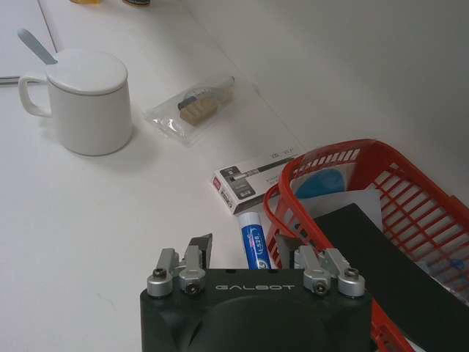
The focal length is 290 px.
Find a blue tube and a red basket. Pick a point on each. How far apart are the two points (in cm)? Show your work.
Blue tube: at (254, 245), depth: about 19.5 cm
Red basket: at (410, 213), depth: about 32.6 cm
Gap in the image plane: about 19.0 cm
Depth gap = 32.6 - 19.5 = 13.1 cm
Total distance = sqrt(gap in the image plane^2 + depth gap^2) = sqrt(19.0^2 + 13.1^2) = 23.1 cm
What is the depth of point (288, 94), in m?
0.476
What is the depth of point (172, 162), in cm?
38.4
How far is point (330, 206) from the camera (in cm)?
33.1
